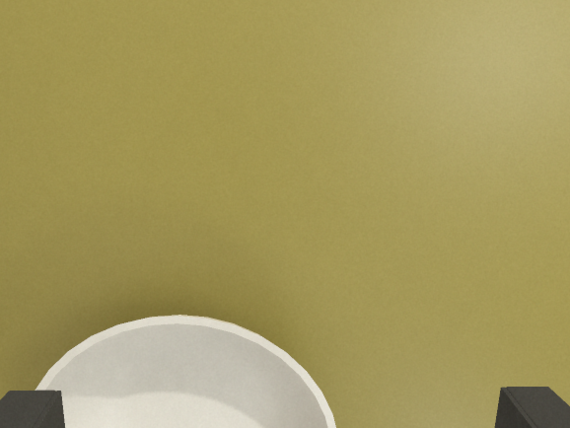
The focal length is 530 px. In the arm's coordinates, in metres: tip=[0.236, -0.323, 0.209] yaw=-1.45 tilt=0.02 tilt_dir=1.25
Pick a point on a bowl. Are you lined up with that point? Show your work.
Bowl: pixel (189, 397)
Spot straight below the gripper: (276, 249)
Offset right in the image ≈ -0.036 m
Offset up in the image ≈ -0.065 m
Image right, in the arm's axes = (cos(yaw), sin(yaw)) = (cos(-1.45), sin(-1.45)) = (0.121, -0.993)
Image up, in the arm's axes = (-sin(yaw), cos(yaw)) = (0.993, 0.121)
Move = offset right × image right + offset up × image up = -0.036 × (0.121, -0.993) + (-0.065) × (0.993, 0.121) = (-0.069, 0.028) m
Goal = tip + move = (0.236, -0.323) + (-0.069, 0.028) = (0.167, -0.295) m
Distance to move = √((-0.069)² + 0.028²) = 0.074 m
Lined up (within 0.02 m)? 0.074 ≥ 0.02, so no
